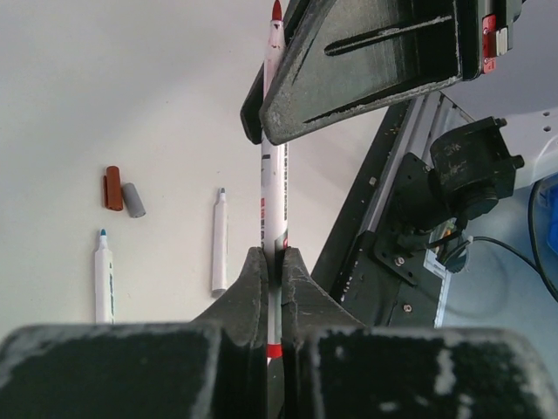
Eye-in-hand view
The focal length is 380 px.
[request] how far apart the spot at pixel (334, 221) and the spot at pixel (386, 30)
Answer in centimetres.
[reply] That's roughly 31.0 cm.
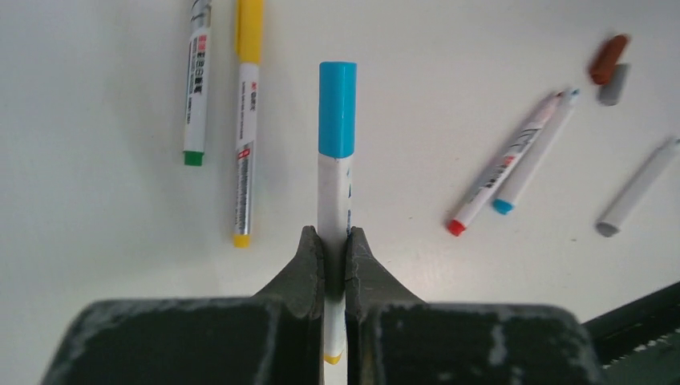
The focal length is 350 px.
[request] how far apart the spot at pixel (450, 212) and the spot at pixel (546, 250)
Answer in centimetres.
[reply] That's roughly 9.0 cm.
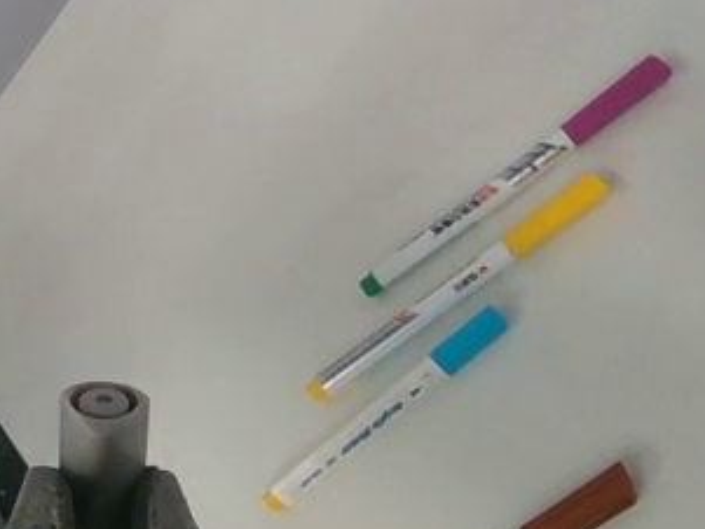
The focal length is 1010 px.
[request] how far apart the spot at pixel (572, 143) and the spot at pixel (446, 275)
Answer in centimetres.
[reply] That's roughly 6.9 cm.
